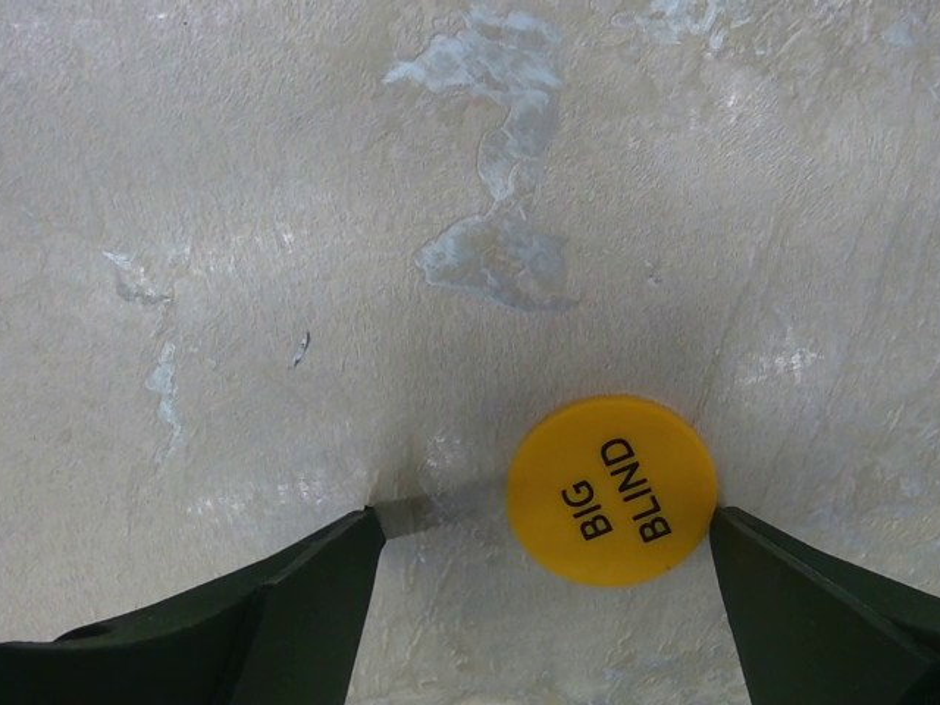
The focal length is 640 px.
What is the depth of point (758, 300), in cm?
13.7
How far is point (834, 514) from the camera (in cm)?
15.3
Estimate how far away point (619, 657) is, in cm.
16.7
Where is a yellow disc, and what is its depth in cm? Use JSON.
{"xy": [610, 473], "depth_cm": 14.6}
